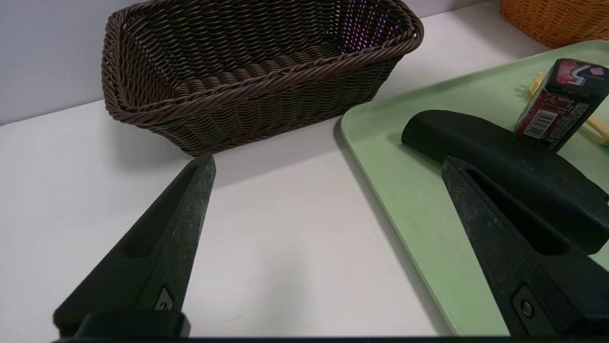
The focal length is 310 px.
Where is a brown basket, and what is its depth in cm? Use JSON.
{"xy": [229, 72], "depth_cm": 42.3}
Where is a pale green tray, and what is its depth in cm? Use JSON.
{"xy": [485, 94], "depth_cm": 36.6}
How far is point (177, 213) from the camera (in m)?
0.086
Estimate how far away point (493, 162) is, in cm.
26.2
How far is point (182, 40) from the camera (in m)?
0.380
